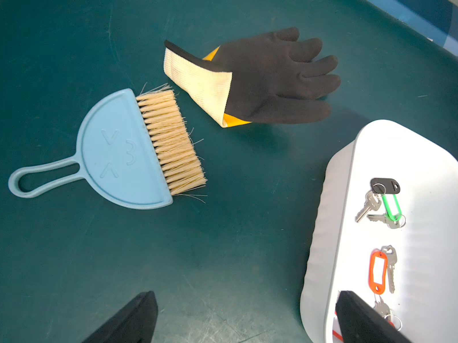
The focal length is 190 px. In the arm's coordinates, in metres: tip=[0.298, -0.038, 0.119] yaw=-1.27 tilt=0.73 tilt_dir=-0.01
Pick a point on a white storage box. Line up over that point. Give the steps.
White storage box: at (432, 300)
Going straight down, the gripper lands at: (220, 258)
Gap right in the picture ≈ 0.230 m
Gap up in the picture ≈ -0.046 m
Picture right, in the arm's axes = (cos(yaw), sin(yaw)) = (cos(-1.27), sin(-1.27)) = (0.296, -0.955)
Picture up, in the arm's axes = (-sin(yaw), cos(yaw)) = (0.955, 0.296)
Move = gap right × picture right + gap up × picture up = 0.230 × (0.296, -0.955) + (-0.046) × (0.955, 0.296) = (0.024, -0.233) m
Goal = tip + move = (0.298, -0.038) + (0.024, -0.233) = (0.322, -0.271) m
Length of the move = √(0.024² + (-0.233)²) = 0.234 m
Already lined up (within 0.02 m)? 0.234 ≥ 0.02, so no
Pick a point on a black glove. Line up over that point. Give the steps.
Black glove: at (260, 69)
Going straight down, the gripper lands at: (220, 258)
Gap right in the picture ≈ 0.039 m
Gap up in the picture ≈ 0.197 m
Picture right, in the arm's axes = (cos(yaw), sin(yaw)) = (cos(-1.27), sin(-1.27)) = (0.296, -0.955)
Picture up, in the arm's axes = (-sin(yaw), cos(yaw)) = (0.955, 0.296)
Move = gap right × picture right + gap up × picture up = 0.039 × (0.296, -0.955) + 0.197 × (0.955, 0.296) = (0.200, 0.021) m
Goal = tip + move = (0.298, -0.038) + (0.200, 0.021) = (0.498, -0.017) m
Length of the move = √(0.200² + 0.021²) = 0.201 m
Already lined up (within 0.02 m)? 0.201 ≥ 0.02, so no
